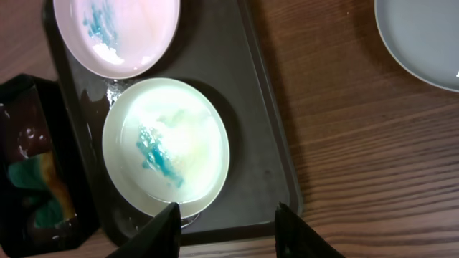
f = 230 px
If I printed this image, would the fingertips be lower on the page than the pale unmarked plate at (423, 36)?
yes
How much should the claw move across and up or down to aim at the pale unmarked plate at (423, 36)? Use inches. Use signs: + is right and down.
+7.6, -2.3
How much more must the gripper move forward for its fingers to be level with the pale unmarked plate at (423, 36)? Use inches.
6.9
